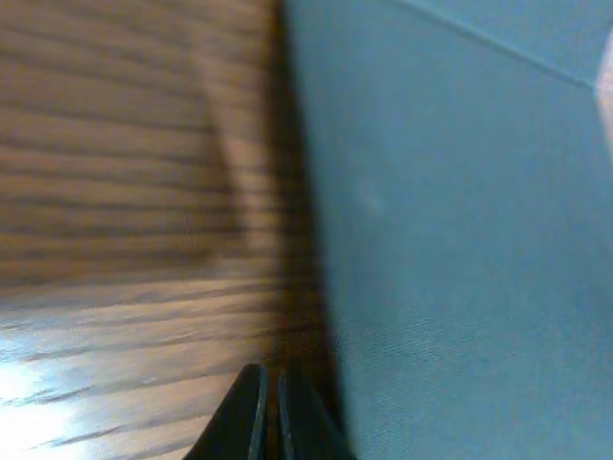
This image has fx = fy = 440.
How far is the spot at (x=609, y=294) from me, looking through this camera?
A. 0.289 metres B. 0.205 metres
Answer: B. 0.205 metres
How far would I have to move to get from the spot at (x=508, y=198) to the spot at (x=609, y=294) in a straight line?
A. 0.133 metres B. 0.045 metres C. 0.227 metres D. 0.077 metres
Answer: D. 0.077 metres
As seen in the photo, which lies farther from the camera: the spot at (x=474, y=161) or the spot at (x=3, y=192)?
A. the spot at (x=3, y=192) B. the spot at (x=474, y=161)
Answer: B. the spot at (x=474, y=161)
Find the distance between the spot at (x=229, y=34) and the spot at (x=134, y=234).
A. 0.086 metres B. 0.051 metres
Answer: B. 0.051 metres
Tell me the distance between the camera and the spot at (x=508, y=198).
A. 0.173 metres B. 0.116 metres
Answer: A. 0.173 metres
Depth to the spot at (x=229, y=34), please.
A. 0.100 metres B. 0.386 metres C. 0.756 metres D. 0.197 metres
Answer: A. 0.100 metres
